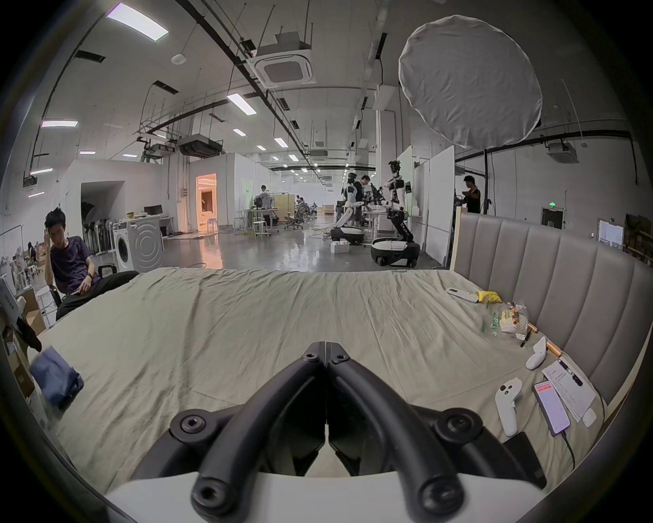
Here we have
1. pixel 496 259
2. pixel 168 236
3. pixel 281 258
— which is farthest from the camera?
pixel 168 236

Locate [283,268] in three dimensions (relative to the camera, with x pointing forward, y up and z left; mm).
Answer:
(2792, -103, 645)

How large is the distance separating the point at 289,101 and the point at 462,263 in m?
7.517

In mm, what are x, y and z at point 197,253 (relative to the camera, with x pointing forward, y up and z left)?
(3679, 178, 2892)

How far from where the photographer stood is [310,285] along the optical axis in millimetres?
837

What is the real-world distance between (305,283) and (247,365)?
0.515 m

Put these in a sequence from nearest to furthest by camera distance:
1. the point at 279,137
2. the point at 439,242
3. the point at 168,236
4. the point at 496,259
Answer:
the point at 496,259 < the point at 439,242 < the point at 168,236 < the point at 279,137

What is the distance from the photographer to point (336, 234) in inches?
158.17

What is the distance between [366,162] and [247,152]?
4867 millimetres

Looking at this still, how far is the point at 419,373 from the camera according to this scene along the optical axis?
353 mm

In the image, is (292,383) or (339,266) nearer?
(292,383)

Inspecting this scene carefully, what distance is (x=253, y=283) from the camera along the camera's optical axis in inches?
33.31

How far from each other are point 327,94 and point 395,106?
228.6 centimetres

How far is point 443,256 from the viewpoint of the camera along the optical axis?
8.216 ft

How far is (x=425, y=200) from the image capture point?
3.196m

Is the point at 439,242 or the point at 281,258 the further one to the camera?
the point at 281,258

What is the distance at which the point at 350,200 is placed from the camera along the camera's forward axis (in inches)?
154.12

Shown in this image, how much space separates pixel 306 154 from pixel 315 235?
161.10 inches

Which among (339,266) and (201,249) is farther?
(201,249)

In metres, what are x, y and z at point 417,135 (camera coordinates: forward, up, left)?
(5.604, 4.659, -3.341)

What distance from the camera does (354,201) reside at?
3915 mm

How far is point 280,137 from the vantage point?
21.024 feet

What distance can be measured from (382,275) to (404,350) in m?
0.556
